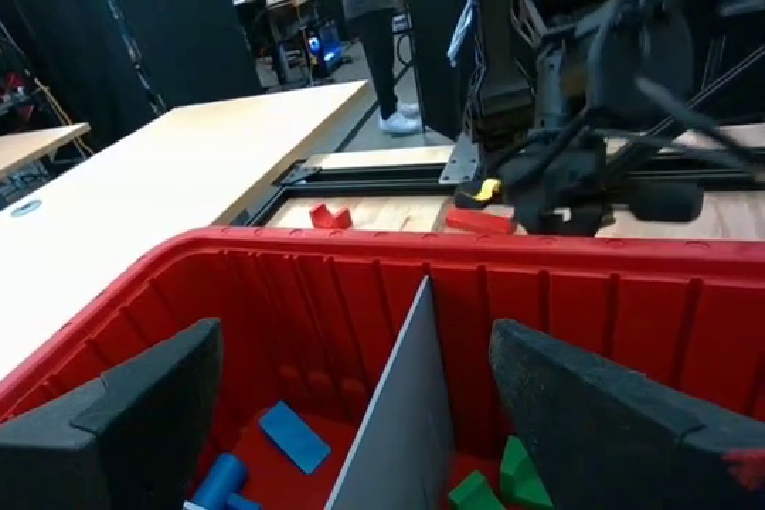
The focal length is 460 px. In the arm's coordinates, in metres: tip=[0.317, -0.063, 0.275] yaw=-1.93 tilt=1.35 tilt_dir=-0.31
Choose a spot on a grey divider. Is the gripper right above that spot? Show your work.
Grey divider: at (394, 469)
Where the gripper would land: below the image
Gap right in the image ≈ -0.002 m
Gap up in the image ≈ 0.059 m
Image right, in the arm's axes = (cos(yaw), sin(yaw)) = (cos(-1.93), sin(-1.93)) = (-0.352, -0.936)
Image up, in the arm's axes = (-sin(yaw), cos(yaw)) = (0.936, -0.352)
Move = gap right × image right + gap up × image up = -0.002 × (-0.352, -0.936) + 0.059 × (0.936, -0.352) = (0.056, -0.019) m
New position = tip + move = (0.317, -0.063) + (0.056, -0.019) = (0.373, -0.082) m
Length of the move = √(0.056² + (-0.019)²) = 0.059 m
Lined up (within 0.02 m)? 0.059 ≥ 0.02, so no
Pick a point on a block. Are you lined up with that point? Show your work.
Block: at (281, 424)
Where the gripper would land: below the image
Gap right in the image ≈ -0.100 m
Gap up in the image ≈ 0.186 m
Image right, in the arm's axes = (cos(yaw), sin(yaw)) = (cos(-1.93), sin(-1.93)) = (-0.352, -0.936)
Image up, in the arm's axes = (-sin(yaw), cos(yaw)) = (0.936, -0.352)
Move = gap right × image right + gap up × image up = -0.100 × (-0.352, -0.936) + 0.186 × (0.936, -0.352) = (0.209, 0.028) m
New position = tip + move = (0.317, -0.063) + (0.209, 0.028) = (0.526, -0.035) m
Length of the move = √(0.209² + 0.028²) = 0.211 m
Lined up (within 0.02 m)? 0.211 ≥ 0.02, so no
